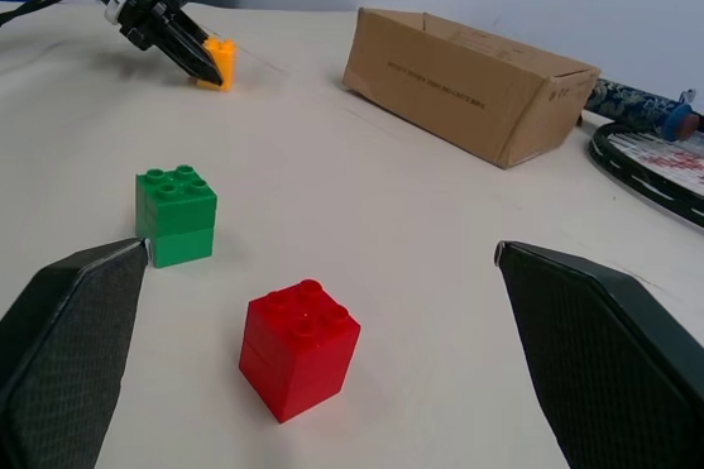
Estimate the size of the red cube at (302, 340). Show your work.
True size ≈ 4.6 cm
Edges: (249, 380), (345, 309)
Size in pixels = √((345 − 249)² + (380 − 309)²) = 119 px
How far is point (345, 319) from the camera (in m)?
0.181
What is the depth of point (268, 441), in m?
0.174
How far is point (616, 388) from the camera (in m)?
0.065
